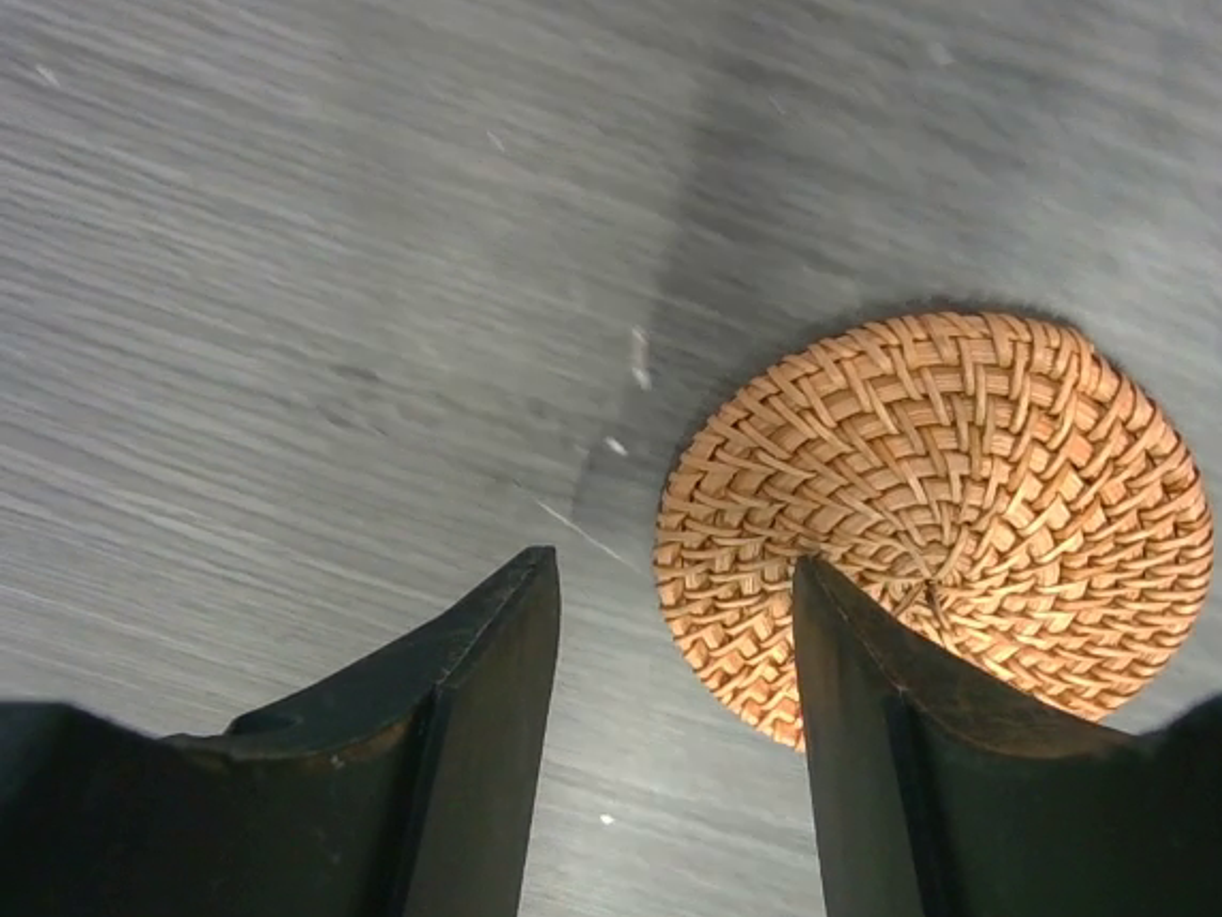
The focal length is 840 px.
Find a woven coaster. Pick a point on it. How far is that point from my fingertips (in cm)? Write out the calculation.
Where the fingertips would meet: pixel (671, 569), depth: about 14.9 cm
Woven coaster: pixel (934, 520), depth: about 14.3 cm
Ahead = object depth - fingertip depth = 14.3 - 14.9 = -0.6 cm
Right of the fingertips: about 4.5 cm
Down from the fingertips: about -0.9 cm
Distance = sqrt(ahead^2 + right^2 + down^2) = sqrt((-0.6)^2 + 4.5^2 + (-0.9)^2) = 4.6 cm
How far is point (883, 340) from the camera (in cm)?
13.2
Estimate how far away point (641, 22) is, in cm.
11.6
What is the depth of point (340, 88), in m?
0.124
